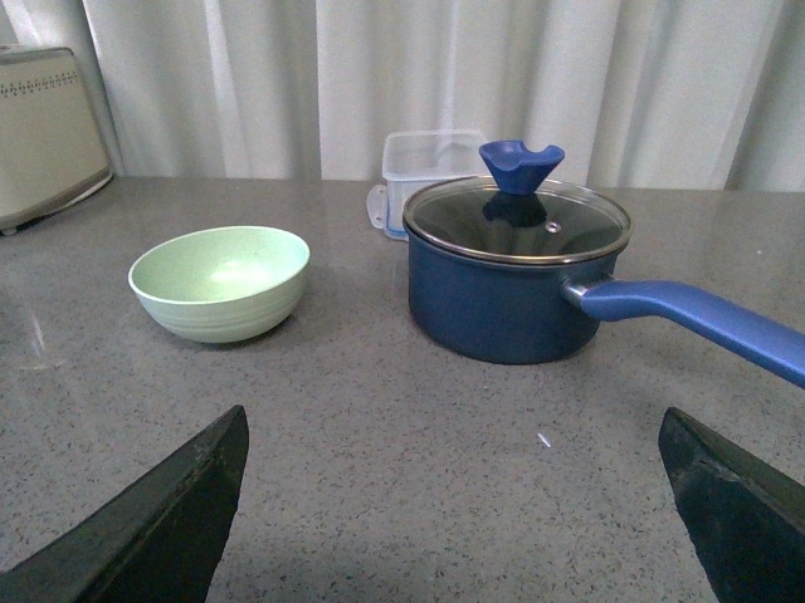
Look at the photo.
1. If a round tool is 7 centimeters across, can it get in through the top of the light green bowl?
Yes.
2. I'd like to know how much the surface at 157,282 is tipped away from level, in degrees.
64°.
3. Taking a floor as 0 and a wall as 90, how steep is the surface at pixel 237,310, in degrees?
78°.
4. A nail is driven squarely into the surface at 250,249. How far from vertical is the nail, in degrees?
68°.
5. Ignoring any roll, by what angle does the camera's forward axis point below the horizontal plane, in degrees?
30°.
